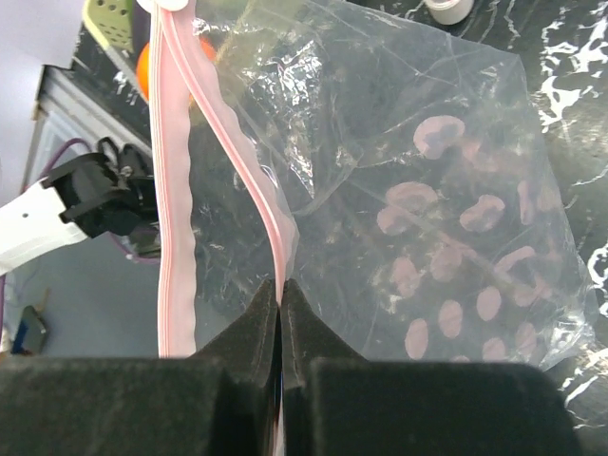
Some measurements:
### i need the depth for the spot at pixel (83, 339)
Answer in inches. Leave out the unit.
27.1

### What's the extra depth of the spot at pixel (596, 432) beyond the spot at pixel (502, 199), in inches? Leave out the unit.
3.6

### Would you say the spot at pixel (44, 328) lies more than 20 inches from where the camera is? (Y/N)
Y

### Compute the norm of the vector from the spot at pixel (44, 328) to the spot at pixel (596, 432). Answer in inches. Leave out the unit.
32.3

